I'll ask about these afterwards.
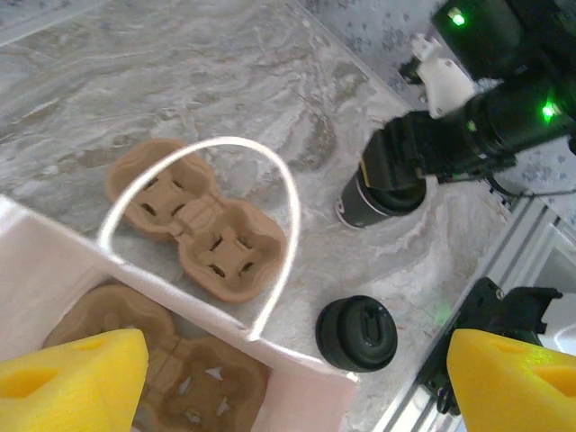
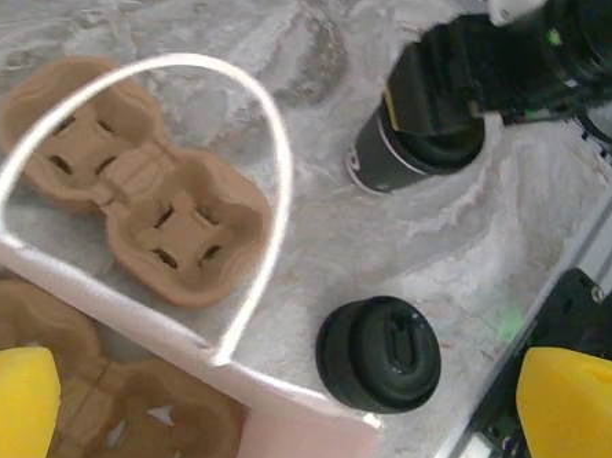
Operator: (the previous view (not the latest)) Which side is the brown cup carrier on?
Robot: left
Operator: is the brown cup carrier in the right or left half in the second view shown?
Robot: left
